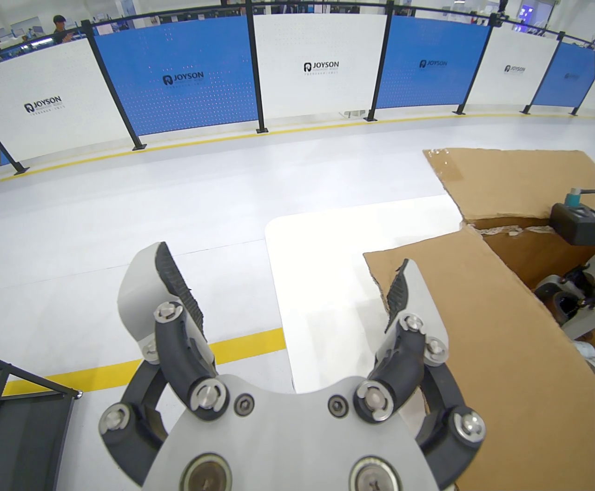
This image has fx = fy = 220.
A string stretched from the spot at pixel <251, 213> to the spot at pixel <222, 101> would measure 1.61 m.
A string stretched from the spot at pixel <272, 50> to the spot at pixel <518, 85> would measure 3.83 m.
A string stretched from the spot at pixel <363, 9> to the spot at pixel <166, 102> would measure 2.23 m.
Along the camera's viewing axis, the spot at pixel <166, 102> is 2.23 m out.
